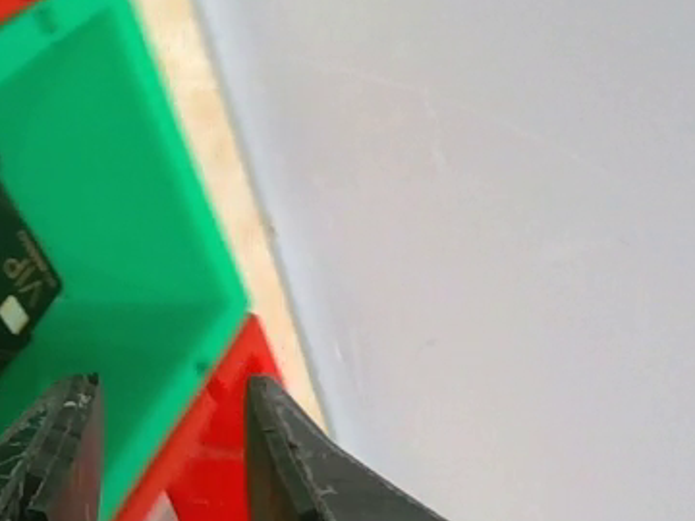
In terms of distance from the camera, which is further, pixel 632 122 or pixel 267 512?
pixel 632 122

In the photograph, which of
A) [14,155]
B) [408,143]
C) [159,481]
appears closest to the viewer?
[159,481]

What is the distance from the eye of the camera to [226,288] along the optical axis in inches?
10.41

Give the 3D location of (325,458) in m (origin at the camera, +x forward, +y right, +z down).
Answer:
(0.102, -0.003, 0.024)

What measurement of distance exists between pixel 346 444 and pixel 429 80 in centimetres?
24.9

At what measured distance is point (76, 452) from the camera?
10.8cm

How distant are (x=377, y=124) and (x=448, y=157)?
3.8cm

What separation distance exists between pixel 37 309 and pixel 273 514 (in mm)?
200

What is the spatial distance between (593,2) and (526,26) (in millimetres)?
27

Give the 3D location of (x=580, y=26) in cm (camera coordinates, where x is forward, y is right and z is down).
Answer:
(36.1, 9.1, -9.4)

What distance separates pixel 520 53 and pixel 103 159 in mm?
201

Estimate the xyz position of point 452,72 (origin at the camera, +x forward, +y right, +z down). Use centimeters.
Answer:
(39.0, 4.5, -8.4)

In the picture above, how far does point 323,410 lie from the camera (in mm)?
527

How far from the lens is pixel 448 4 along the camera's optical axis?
0.375 m

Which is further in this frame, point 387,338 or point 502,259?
point 387,338

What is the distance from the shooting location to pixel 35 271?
27.9 centimetres

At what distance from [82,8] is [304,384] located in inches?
12.06

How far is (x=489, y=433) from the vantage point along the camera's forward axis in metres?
0.493

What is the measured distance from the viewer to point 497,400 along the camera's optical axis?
1.570ft

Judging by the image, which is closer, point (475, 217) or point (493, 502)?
point (475, 217)

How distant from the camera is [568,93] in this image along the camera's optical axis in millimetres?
378

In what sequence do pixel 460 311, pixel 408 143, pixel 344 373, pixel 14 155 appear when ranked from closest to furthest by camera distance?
pixel 14 155, pixel 408 143, pixel 460 311, pixel 344 373

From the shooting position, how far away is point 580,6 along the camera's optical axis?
14.05 inches
